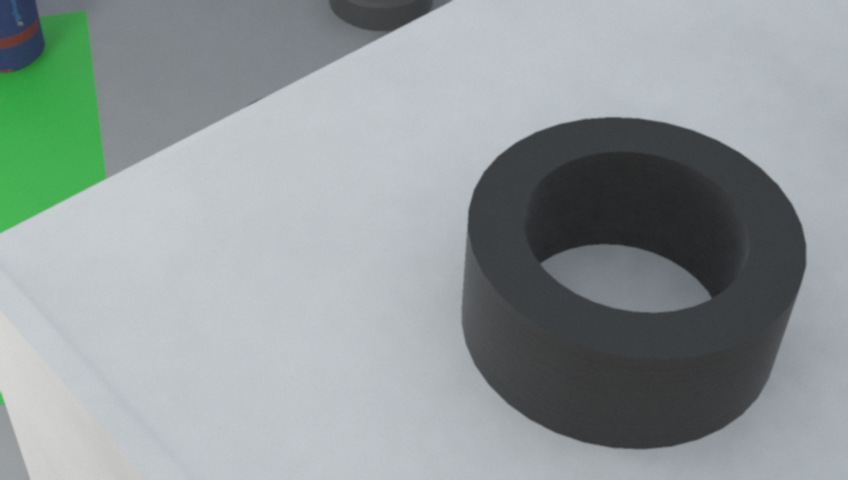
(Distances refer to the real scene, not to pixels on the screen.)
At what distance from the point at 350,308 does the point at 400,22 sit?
86.8 cm

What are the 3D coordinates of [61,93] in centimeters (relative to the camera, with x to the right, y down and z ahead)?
(-34.1, -13.8, 124.4)

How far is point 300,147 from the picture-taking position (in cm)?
54.2

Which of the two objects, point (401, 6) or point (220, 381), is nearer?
point (220, 381)

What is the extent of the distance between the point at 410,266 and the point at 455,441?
0.266 ft

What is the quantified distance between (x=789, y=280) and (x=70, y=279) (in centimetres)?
25.6

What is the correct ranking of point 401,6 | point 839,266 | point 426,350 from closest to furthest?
point 426,350
point 839,266
point 401,6

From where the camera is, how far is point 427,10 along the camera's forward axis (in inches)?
52.59

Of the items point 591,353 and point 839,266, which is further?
point 839,266

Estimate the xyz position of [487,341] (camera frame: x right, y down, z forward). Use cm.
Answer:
(2.1, 3.4, 44.7)

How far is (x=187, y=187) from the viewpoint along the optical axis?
0.52m

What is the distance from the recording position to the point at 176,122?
1220mm

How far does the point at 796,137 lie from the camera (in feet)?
1.82

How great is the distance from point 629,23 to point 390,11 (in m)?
0.72

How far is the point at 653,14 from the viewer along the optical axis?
61.2 centimetres

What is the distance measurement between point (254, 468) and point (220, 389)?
0.116 feet

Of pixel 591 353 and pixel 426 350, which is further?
pixel 426 350

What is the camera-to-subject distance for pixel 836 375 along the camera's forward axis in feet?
1.53

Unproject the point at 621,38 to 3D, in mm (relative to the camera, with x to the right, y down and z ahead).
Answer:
(89, -91, 598)

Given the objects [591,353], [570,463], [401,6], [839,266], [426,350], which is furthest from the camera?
[401,6]

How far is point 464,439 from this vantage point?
44.3cm

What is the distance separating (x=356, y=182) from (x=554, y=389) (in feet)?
0.46

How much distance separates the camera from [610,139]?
478 mm
